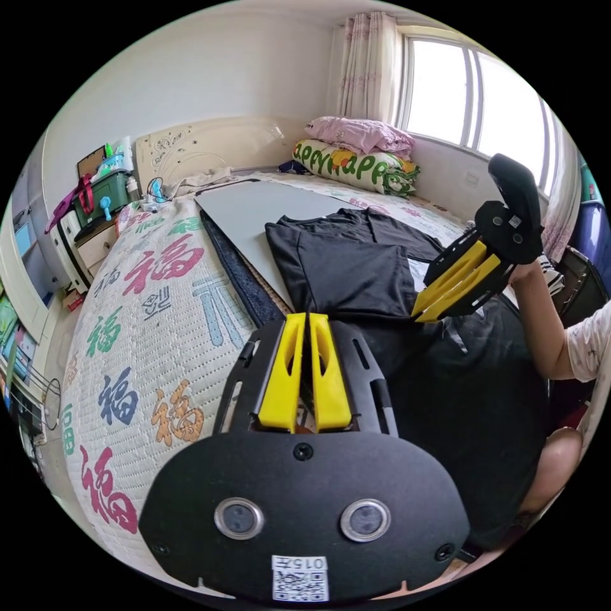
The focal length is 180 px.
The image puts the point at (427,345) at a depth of 218 mm.
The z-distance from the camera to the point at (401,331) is 234 mm.
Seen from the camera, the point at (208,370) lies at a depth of 196 mm.
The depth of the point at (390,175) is 1040 mm.
